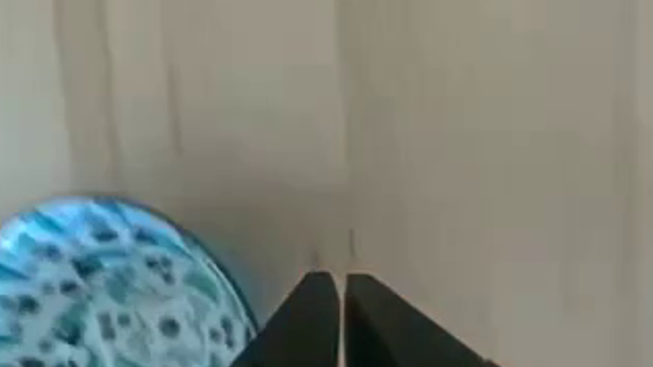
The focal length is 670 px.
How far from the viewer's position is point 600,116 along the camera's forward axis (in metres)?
0.233

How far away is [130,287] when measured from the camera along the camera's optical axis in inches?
9.84

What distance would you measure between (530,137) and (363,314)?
167 millimetres

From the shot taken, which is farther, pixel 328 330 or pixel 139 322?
pixel 139 322

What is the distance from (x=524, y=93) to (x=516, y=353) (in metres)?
0.092

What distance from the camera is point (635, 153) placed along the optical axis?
0.230 meters

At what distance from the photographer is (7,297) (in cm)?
23.6

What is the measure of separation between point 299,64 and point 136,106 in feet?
0.251

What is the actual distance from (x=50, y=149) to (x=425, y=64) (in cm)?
17.1

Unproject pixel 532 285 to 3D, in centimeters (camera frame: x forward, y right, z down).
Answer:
(24.0, 7.2, 3.6)

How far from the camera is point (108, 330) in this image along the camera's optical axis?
0.252 meters

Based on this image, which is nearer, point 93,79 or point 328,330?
point 328,330

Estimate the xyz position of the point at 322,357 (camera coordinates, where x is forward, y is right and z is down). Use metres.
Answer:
(0.075, -0.001, 0.020)

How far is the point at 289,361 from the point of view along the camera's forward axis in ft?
0.238

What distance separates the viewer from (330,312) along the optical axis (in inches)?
3.54

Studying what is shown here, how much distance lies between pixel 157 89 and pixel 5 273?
9.9 centimetres

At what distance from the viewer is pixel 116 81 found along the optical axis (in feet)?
0.955

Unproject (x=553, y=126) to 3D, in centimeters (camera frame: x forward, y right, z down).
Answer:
(23.8, 7.8, -1.9)

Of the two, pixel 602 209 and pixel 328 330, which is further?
pixel 602 209

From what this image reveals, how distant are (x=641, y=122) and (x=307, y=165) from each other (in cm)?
11.8

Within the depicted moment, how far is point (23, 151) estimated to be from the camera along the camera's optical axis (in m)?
0.301
